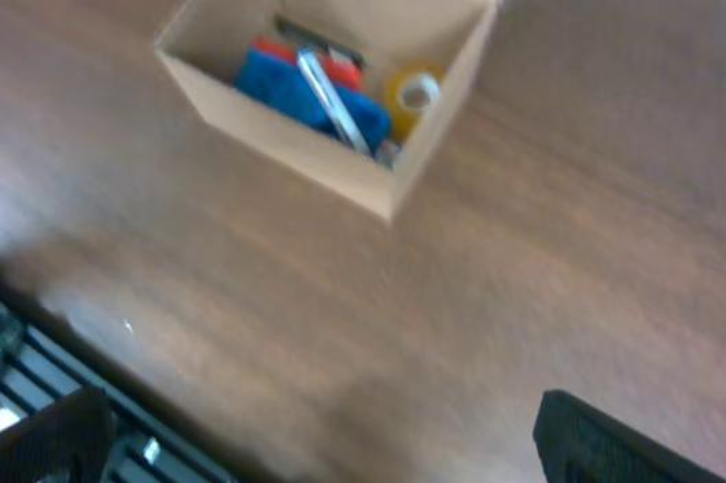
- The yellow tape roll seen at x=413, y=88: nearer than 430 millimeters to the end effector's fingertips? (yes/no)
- Yes.
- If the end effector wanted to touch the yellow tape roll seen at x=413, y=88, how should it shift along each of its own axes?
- 73 millimeters to the right; 36 millimeters up; 328 millimeters forward.
